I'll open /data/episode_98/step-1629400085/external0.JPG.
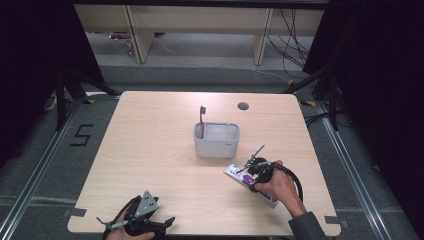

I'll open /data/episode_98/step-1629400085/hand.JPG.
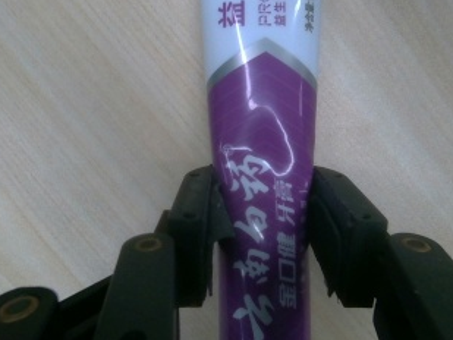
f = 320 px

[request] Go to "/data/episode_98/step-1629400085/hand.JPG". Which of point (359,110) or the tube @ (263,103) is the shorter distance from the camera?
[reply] tube @ (263,103)
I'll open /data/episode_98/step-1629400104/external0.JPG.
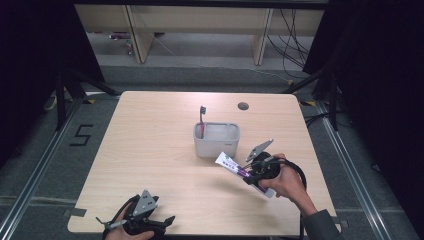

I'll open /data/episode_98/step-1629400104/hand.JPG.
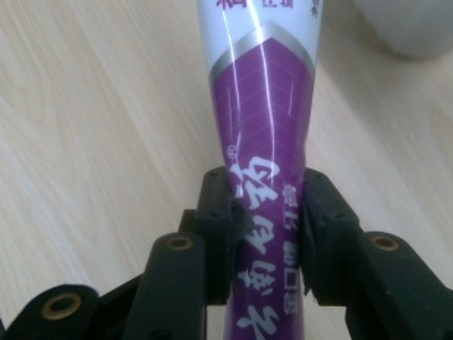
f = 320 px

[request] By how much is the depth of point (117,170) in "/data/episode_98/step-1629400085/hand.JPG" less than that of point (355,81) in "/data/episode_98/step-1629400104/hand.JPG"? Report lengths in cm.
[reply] 5.7
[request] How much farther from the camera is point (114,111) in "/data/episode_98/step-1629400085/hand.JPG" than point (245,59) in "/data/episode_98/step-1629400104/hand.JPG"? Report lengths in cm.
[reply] 4.2
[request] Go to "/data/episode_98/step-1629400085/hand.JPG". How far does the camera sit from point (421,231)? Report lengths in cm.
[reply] 12.0
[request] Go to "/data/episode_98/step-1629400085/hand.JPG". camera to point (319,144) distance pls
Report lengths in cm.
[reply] 11.8
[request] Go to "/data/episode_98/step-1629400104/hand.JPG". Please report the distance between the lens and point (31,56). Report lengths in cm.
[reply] 19.6
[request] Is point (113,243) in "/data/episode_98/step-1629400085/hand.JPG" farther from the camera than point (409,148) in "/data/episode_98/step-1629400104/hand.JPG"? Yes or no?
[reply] no
